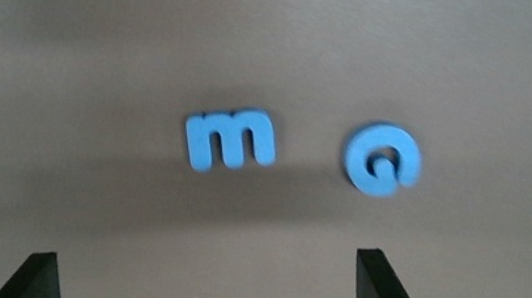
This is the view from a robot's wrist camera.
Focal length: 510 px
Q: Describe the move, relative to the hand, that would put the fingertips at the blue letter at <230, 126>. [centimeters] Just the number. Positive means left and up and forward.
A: -0.7, 3.3, 5.4
